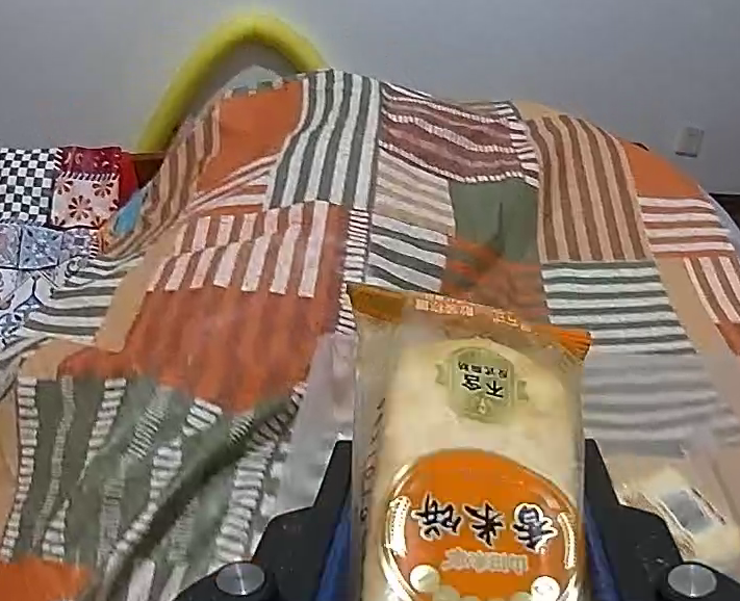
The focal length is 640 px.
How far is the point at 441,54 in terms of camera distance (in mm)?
1511

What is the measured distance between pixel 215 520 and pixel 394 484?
0.854ft

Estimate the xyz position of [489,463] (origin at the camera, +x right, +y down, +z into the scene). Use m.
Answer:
(0.018, 0.026, 0.097)

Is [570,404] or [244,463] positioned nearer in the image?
[570,404]

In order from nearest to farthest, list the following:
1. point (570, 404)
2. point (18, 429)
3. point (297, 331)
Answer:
point (570, 404), point (18, 429), point (297, 331)

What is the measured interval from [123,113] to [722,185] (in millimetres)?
1831

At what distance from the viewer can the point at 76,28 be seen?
1.328 metres

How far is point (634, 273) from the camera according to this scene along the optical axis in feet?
2.018

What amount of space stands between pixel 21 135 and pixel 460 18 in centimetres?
116.6

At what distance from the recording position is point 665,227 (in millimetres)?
660

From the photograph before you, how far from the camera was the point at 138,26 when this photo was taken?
4.453ft

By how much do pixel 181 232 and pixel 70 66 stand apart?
3.566 feet

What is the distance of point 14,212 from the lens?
33.61 inches

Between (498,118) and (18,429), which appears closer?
(18,429)

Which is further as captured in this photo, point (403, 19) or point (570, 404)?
point (403, 19)

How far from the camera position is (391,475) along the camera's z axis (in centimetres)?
9.5

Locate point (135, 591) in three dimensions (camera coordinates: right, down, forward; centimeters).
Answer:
(-12.6, 14.8, 29.2)

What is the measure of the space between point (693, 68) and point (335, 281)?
1.562 m

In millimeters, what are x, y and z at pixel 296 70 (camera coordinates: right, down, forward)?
(-188, -546, 1457)

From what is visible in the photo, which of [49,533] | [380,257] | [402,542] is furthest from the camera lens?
[380,257]

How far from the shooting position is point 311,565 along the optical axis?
3.37 inches

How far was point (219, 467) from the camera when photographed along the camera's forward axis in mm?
344

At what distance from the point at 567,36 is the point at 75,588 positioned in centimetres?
162.9
